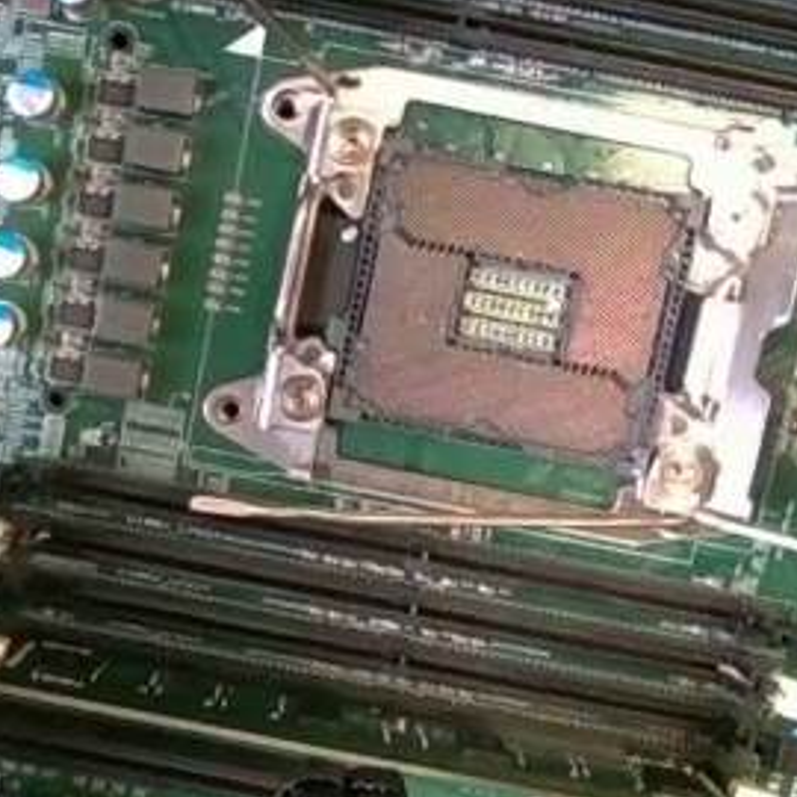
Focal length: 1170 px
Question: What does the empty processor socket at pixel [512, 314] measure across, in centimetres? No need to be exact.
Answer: 6 cm

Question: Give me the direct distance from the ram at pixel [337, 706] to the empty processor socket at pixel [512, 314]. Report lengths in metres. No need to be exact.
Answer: 0.08 m

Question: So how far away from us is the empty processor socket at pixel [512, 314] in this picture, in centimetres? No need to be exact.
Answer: 21 cm

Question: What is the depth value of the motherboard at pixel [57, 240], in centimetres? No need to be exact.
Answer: 21 cm

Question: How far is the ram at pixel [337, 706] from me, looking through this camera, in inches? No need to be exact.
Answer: 8 in

